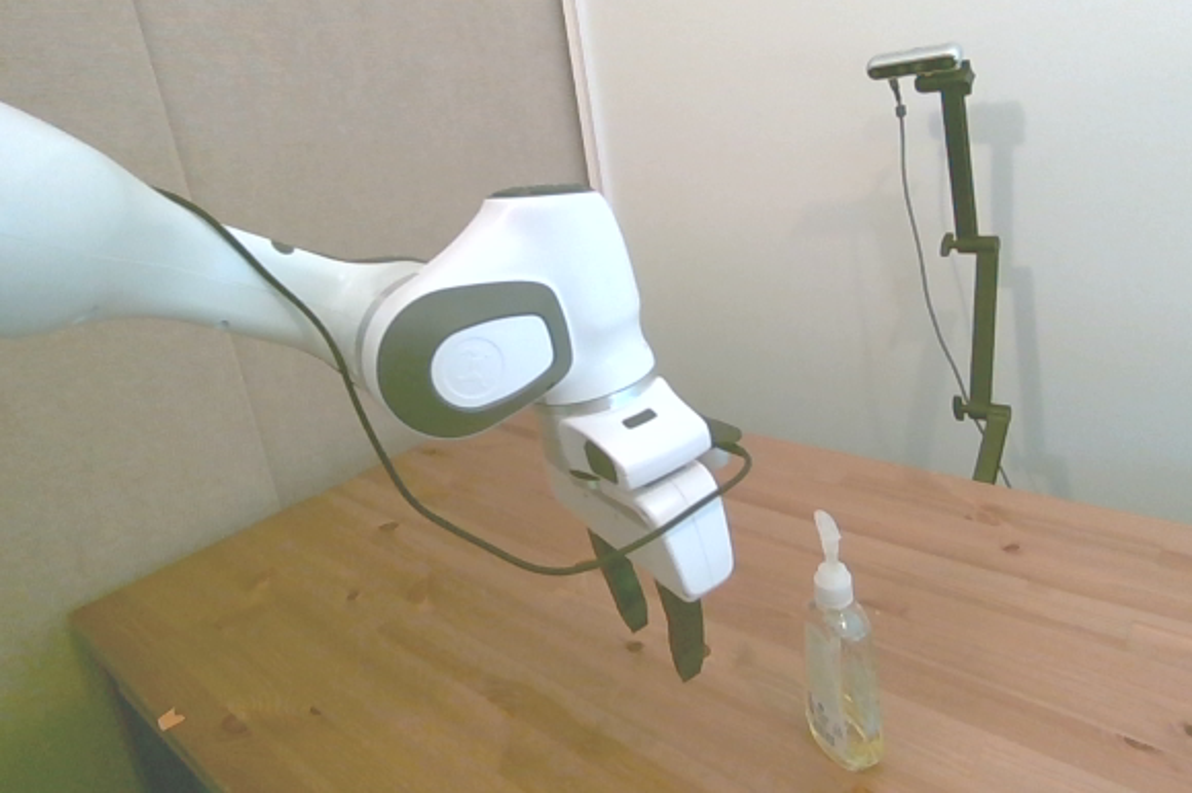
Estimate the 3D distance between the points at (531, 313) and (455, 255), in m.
0.06
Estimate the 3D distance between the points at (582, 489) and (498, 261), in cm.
20.2
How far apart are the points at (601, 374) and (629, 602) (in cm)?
22.8
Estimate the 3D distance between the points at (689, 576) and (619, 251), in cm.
19.8
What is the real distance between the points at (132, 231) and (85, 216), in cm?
3.6
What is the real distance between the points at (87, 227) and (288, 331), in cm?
15.8
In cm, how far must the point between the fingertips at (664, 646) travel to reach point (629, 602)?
4.4
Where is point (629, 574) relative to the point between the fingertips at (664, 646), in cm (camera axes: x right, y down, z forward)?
-2.7, -4.5, 2.4
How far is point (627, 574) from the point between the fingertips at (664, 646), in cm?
5.8
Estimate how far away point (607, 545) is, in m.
0.61
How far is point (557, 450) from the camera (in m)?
0.52
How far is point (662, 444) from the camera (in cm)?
47.5
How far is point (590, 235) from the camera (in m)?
0.48
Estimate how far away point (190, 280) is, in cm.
45.7
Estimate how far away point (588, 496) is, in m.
0.57
